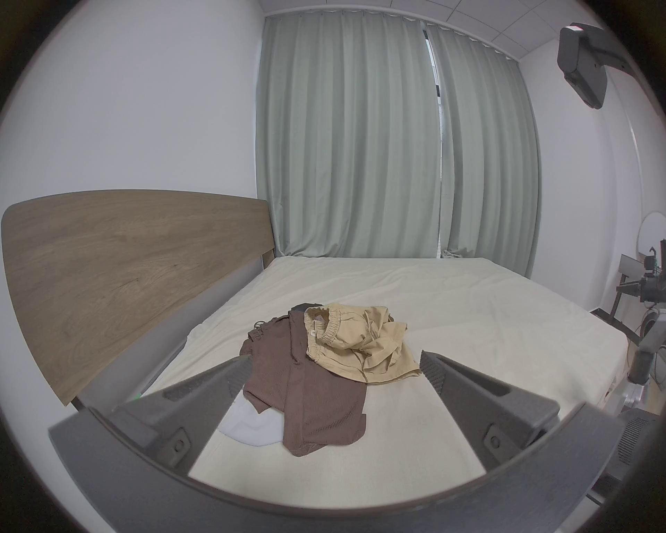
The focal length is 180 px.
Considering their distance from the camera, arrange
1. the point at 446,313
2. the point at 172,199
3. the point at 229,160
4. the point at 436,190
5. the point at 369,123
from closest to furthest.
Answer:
the point at 172,199 < the point at 446,313 < the point at 229,160 < the point at 369,123 < the point at 436,190

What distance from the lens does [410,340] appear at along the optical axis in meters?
0.505

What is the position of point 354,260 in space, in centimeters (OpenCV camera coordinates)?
(17.0, -5.3, 139.3)

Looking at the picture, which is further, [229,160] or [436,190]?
[436,190]

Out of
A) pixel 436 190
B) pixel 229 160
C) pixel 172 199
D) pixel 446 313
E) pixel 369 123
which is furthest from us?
pixel 436 190

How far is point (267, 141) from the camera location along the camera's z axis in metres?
1.162

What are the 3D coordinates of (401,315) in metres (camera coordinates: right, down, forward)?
(0.257, 0.184, 0.640)

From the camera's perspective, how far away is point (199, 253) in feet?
1.987

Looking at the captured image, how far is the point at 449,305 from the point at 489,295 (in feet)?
1.002

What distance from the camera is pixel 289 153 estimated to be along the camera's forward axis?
121.7 centimetres

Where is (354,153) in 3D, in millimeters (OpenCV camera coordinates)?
(168, -890, 1263)

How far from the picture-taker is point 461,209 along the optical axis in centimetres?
130.5

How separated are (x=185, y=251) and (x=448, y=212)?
5.854 ft

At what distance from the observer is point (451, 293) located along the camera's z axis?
0.789m

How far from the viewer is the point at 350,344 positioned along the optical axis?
0.399m

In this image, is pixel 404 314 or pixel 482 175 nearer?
pixel 404 314

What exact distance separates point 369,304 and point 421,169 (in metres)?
1.222

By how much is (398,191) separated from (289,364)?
142.2 cm

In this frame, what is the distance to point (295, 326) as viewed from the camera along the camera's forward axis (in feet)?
1.589

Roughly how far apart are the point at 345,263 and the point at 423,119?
1.377 metres

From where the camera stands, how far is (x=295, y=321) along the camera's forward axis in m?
0.513

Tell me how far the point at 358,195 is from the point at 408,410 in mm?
1377

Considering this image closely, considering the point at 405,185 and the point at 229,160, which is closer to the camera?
the point at 229,160
